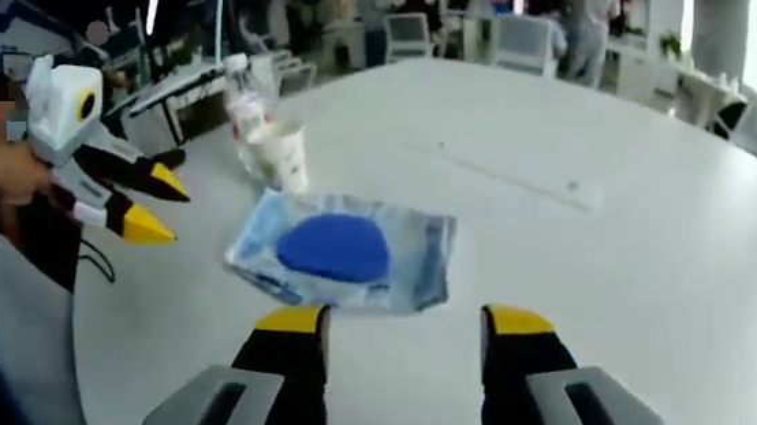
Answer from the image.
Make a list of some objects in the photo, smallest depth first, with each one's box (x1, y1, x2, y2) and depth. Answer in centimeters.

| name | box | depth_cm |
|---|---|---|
| blue and white packet | [225, 189, 456, 314] | 25.3 |
| paper cup | [247, 120, 309, 194] | 29.8 |
| plastic bottle | [224, 53, 271, 175] | 32.8 |
| white office chair | [491, 15, 558, 78] | 157.5 |
| white office chair | [250, 51, 316, 101] | 182.6 |
| white office chair | [239, 20, 317, 97] | 223.3 |
| white office chair | [384, 14, 433, 63] | 251.7 |

